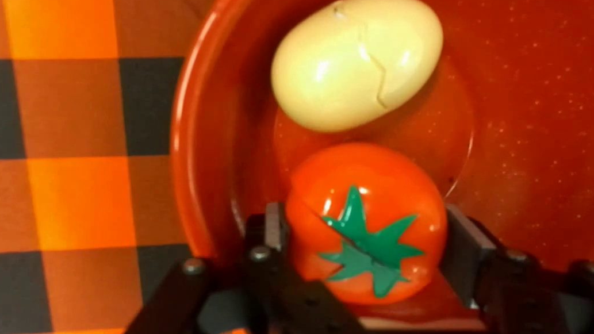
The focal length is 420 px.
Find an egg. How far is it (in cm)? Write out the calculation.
Pixel: (356, 61)
Opposite edges: (277, 100), (437, 17)
Size in pixels = √((437 − 277)² + (100 − 17)²) = 180 px
Actual size ≈ 6.1 cm
Depth = focal length × actual size ÷ size in pixels = 420 × 6.1 ÷ 180 = 14.2 cm
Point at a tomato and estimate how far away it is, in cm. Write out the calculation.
Pixel: (370, 173)
Opposite edges: (366, 144), (366, 304)
Size in pixels = 304 − 144 = 160 px
Actual size ≈ 5.6 cm
Depth = focal length × actual size ÷ size in pixels = 420 × 5.6 ÷ 160 = 14.7 cm
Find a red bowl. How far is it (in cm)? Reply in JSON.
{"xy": [549, 116], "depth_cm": 16.1}
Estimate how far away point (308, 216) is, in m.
0.143
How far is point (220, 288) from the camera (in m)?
0.114
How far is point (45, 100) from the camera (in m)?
0.182
